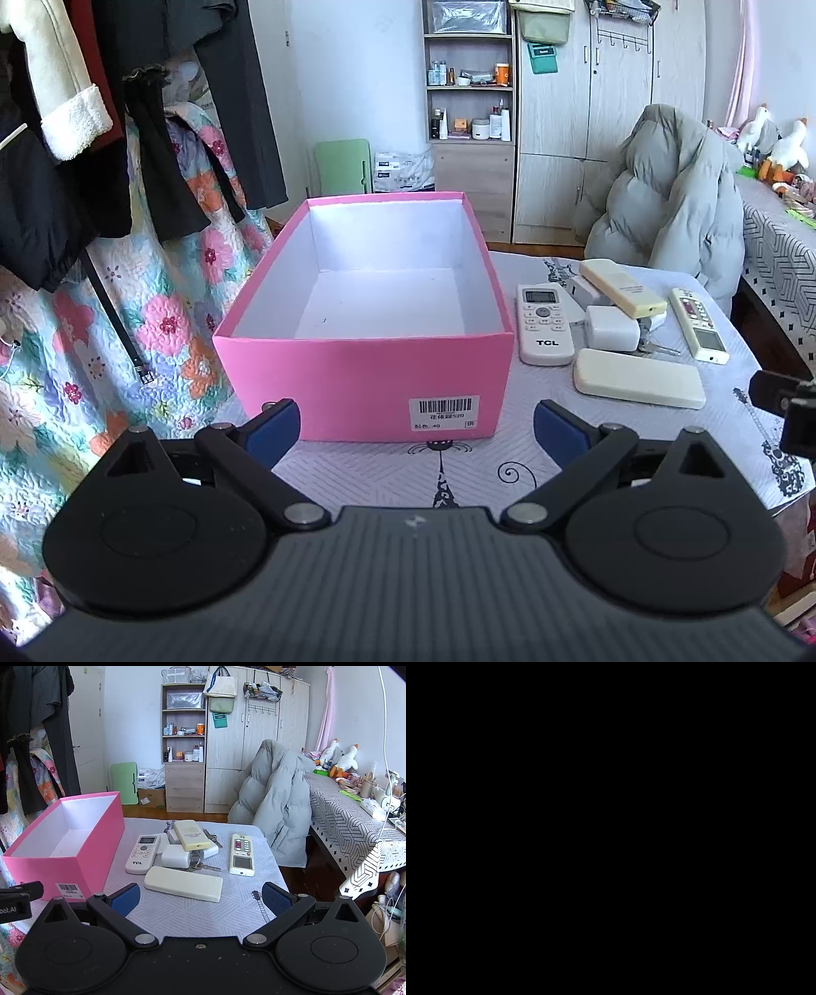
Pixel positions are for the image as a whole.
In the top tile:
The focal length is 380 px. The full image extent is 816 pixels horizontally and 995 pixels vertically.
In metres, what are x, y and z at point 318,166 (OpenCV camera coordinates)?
(-0.629, -1.008, 2.376)

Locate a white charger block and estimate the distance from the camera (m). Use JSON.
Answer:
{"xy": [611, 328], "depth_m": 0.354}

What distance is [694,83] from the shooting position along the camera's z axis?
1364 millimetres

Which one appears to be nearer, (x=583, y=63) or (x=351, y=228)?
(x=351, y=228)

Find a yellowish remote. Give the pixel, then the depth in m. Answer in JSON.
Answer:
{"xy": [623, 286], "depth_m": 0.384}

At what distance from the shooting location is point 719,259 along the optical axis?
2.339ft

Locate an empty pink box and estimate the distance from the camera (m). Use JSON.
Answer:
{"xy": [356, 377], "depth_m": 0.245}

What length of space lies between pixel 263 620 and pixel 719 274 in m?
1.078

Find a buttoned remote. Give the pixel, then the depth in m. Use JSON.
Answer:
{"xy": [698, 323], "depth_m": 0.367}

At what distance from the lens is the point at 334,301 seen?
0.460 m

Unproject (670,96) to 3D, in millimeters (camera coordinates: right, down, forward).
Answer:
(1415, -1206, 1458)

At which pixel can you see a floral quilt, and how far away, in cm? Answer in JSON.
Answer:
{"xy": [103, 316], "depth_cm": 61.9}

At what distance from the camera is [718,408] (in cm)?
28.0

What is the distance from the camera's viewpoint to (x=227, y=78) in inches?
30.31

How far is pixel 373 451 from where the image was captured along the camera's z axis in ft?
0.932

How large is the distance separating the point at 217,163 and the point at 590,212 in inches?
52.23

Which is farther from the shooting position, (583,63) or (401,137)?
(401,137)

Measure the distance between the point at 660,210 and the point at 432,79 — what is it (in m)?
1.452

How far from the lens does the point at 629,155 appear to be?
97.7 centimetres

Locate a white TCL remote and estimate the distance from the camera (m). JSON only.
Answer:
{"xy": [543, 323], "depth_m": 0.382}

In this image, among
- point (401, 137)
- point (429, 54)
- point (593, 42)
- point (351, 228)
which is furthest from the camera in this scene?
point (401, 137)

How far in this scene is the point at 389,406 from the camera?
26.4 centimetres

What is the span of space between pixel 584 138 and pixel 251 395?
2060 millimetres
